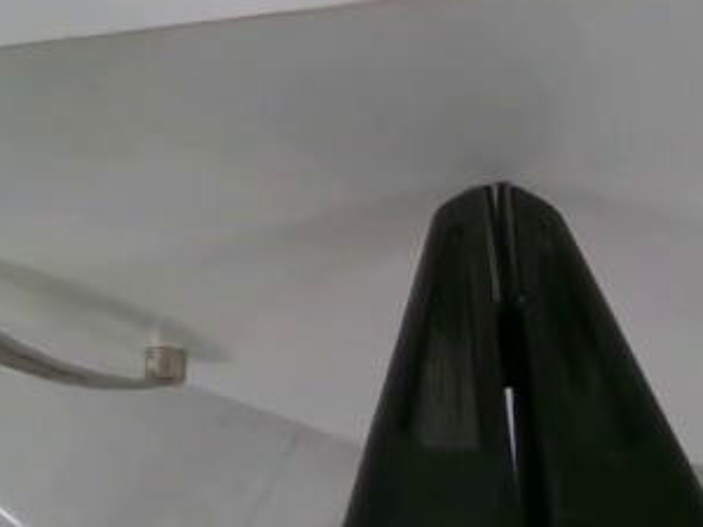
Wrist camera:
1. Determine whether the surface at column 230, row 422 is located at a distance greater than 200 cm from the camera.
No.
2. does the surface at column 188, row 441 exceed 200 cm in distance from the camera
No.
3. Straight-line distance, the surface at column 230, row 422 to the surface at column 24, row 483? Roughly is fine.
About 29 cm.
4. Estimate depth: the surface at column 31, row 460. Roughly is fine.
About 106 cm.
